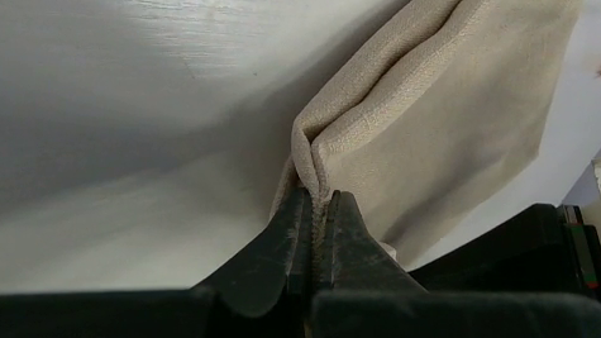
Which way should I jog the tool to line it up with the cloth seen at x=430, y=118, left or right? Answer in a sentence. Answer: The side of the gripper that the cloth seen at x=430, y=118 is on is the right.
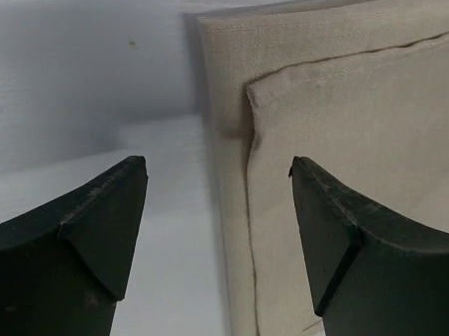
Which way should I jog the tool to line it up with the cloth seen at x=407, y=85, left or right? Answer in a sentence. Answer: The side of the gripper that the cloth seen at x=407, y=85 is on is the right.
